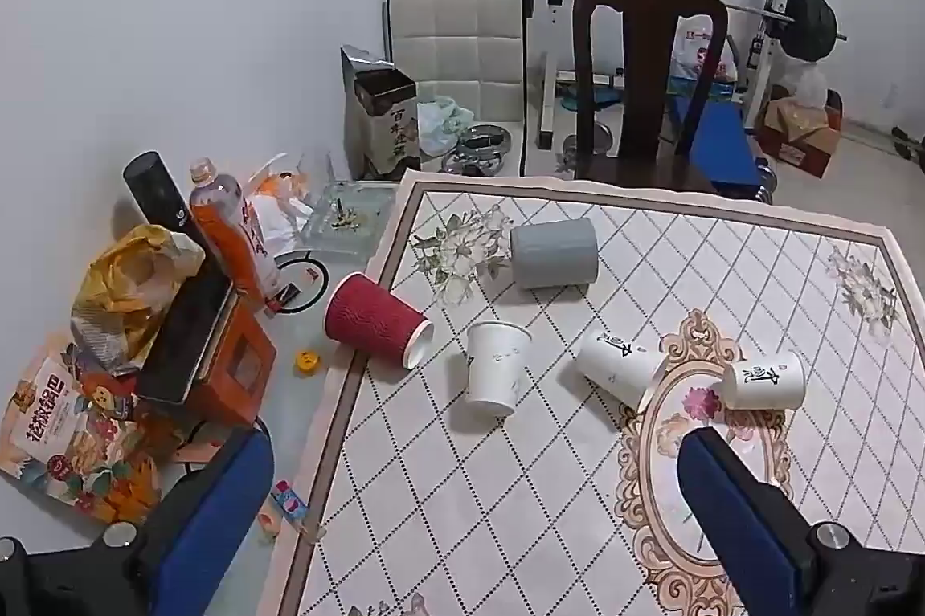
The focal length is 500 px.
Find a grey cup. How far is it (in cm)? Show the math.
Position in the image: (550, 254)
Endpoints: (511, 256), (598, 249)
Size in the image = √((598 - 511)² + (256 - 249)²) = 87 px
Physical size ≈ 10.7 cm
Depth = focal length · physical size / size in the image = 500 · 10.7 / 87 = 61.5 cm
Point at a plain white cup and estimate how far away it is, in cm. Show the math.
Position in the image: (497, 344)
Endpoints: (485, 410), (501, 321)
Size in the image = √((501 - 485)² + (410 - 321)²) = 90 px
Physical size ≈ 9.8 cm
Depth = focal length · physical size / size in the image = 500 · 9.8 / 90 = 54.4 cm
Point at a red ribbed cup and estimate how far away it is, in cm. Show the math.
Position in the image: (368, 319)
Endpoints: (330, 298), (430, 348)
Size in the image = √((430 - 330)² + (348 - 298)²) = 112 px
Physical size ≈ 13.3 cm
Depth = focal length · physical size / size in the image = 500 · 13.3 / 112 = 59.4 cm
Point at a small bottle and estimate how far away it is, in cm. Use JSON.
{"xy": [220, 210], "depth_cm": 53.1}
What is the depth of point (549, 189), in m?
0.777
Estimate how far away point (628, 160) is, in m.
1.367
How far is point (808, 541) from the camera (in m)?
0.063
